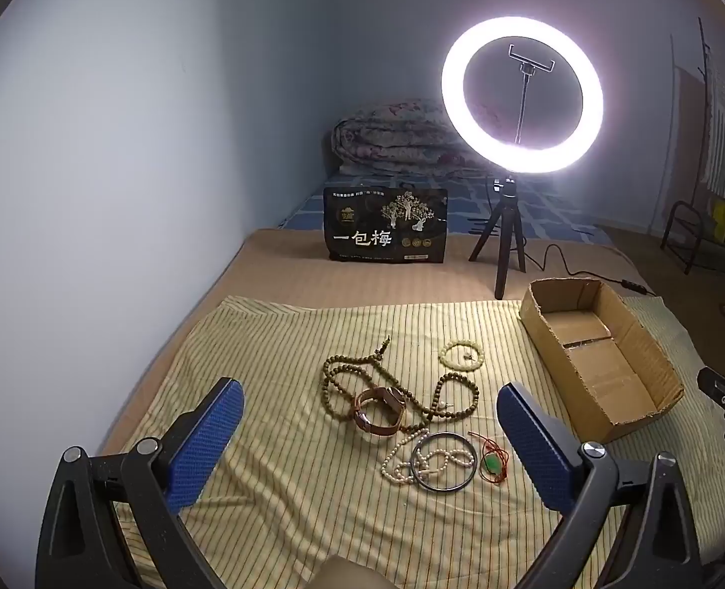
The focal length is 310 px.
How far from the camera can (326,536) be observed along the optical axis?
217 millimetres

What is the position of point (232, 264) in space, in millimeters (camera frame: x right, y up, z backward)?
(-277, 64, -616)

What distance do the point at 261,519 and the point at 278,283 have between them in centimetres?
41.1

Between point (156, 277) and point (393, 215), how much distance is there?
432 millimetres

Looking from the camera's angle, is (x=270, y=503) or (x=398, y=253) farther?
(x=398, y=253)

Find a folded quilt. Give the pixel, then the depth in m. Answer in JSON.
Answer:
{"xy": [390, 139], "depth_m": 1.109}

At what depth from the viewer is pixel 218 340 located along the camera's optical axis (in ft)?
1.411

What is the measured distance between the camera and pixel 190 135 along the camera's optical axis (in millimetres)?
442

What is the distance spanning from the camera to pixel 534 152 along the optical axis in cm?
38.5

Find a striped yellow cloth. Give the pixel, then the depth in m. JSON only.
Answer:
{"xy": [275, 358], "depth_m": 0.403}

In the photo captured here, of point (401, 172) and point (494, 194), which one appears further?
point (401, 172)

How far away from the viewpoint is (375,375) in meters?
0.376

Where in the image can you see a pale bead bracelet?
[461,356]

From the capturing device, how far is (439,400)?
338 millimetres

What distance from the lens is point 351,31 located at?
1.089 meters

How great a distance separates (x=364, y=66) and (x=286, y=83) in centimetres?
68.4

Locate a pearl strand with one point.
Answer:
(406,453)

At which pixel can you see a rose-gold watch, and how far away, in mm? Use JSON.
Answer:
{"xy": [381, 410], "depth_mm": 335}

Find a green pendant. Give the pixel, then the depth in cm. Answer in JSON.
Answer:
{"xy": [492, 462], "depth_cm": 26.4}

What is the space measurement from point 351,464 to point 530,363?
0.265 m

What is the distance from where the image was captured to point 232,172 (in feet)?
1.960

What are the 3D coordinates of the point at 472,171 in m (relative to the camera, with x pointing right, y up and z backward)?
(0.453, 0.509, -1.147)

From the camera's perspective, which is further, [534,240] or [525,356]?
[534,240]
